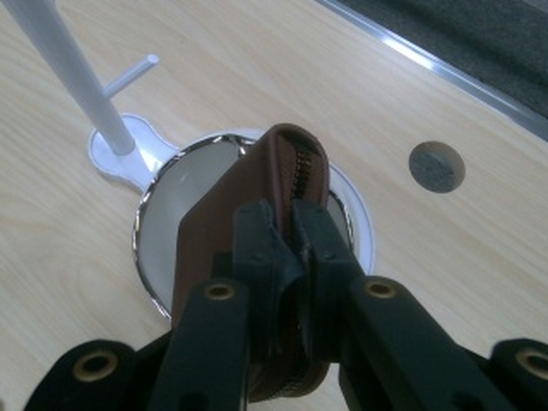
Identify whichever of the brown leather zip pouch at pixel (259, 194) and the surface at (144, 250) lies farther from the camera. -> the surface at (144, 250)
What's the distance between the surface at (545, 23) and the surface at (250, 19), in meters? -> 1.406 m
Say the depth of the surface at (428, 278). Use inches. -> 12.1 in
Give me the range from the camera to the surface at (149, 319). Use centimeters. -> 27.5 cm
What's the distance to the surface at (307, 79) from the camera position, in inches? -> 13.8 in
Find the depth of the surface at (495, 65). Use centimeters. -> 126.0 cm
